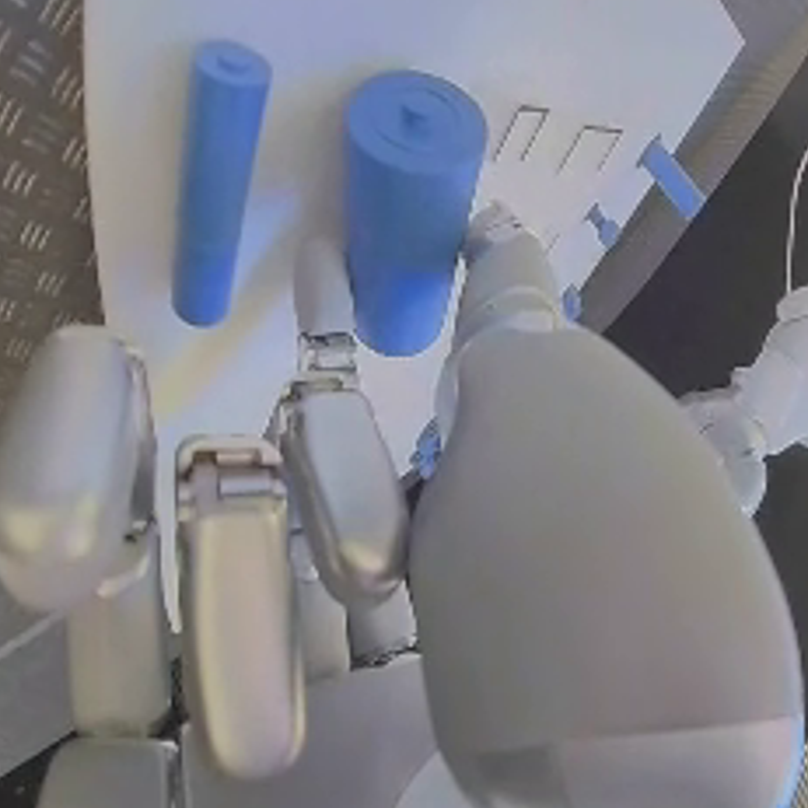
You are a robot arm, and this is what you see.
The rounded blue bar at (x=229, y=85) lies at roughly 68 mm from the camera.
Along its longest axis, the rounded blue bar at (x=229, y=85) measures 50 mm.
